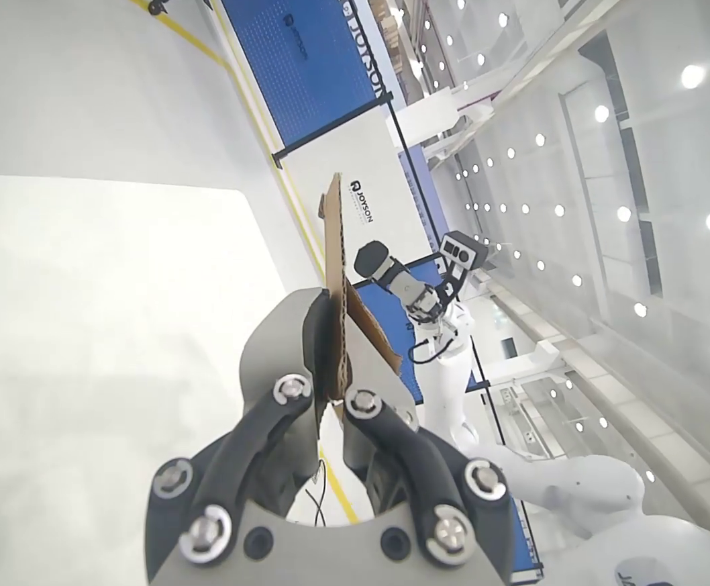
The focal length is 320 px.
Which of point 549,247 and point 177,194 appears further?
point 549,247

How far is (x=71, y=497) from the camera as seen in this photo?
22.6cm

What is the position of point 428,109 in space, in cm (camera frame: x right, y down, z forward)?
(102.1, -255.9, 466.9)

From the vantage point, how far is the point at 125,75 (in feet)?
4.679

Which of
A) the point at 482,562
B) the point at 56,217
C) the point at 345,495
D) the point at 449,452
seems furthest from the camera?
the point at 345,495

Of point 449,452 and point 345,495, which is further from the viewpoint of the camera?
point 345,495

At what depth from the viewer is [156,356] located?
0.364 m

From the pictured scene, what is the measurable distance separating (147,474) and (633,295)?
625.3 cm

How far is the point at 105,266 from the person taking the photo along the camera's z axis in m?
0.340

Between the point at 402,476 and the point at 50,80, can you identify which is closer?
the point at 402,476

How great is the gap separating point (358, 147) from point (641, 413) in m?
5.445

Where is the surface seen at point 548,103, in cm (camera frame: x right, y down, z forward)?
(314.6, -307.4, 544.9)

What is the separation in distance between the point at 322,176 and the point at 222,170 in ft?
4.042

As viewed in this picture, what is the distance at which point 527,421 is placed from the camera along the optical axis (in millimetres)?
5668

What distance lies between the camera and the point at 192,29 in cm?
230.0

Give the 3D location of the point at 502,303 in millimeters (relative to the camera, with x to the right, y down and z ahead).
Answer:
(3114, 217, 6944)

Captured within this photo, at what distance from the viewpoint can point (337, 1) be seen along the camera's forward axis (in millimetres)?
2687

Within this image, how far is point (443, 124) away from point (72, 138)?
4.703 m

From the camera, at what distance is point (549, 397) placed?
5961 millimetres

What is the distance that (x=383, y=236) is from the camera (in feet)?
10.181

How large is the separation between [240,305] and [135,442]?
1.030 ft

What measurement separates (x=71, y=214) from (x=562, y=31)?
5.840 metres

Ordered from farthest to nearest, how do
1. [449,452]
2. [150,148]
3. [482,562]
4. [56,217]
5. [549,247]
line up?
[549,247] → [150,148] → [56,217] → [449,452] → [482,562]
